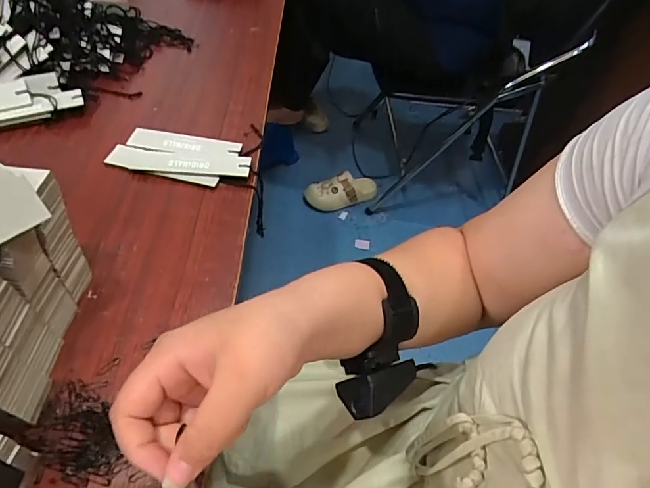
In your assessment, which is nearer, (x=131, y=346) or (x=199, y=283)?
(x=131, y=346)

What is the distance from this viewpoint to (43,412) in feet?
1.057

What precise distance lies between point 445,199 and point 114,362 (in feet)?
4.595

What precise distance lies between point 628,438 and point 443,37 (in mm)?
1284

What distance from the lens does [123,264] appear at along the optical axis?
0.407 m

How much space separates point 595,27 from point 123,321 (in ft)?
3.989

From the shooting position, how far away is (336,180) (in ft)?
4.733

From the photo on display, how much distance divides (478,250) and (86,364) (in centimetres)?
33.0

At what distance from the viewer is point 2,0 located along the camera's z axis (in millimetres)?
523

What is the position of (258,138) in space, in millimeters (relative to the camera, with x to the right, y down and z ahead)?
(-81, -128, 540)

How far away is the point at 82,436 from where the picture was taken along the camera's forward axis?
31.5cm

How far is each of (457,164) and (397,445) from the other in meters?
1.320

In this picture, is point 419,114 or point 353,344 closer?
point 353,344

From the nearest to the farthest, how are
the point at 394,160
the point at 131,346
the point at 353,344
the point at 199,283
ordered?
the point at 353,344 < the point at 131,346 < the point at 199,283 < the point at 394,160

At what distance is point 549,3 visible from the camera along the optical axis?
1.145 meters

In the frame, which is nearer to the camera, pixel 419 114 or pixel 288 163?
pixel 419 114

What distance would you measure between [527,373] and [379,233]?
1.194 m

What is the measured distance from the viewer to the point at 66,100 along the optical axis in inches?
20.65

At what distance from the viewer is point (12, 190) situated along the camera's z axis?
0.932 feet

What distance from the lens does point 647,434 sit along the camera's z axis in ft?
0.584

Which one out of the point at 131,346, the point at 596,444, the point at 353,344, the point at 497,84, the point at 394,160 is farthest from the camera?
the point at 394,160

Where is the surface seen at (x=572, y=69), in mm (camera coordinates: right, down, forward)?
(617, -434, 1106)

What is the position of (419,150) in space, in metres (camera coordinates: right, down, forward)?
(0.300, -0.297, 1.408)
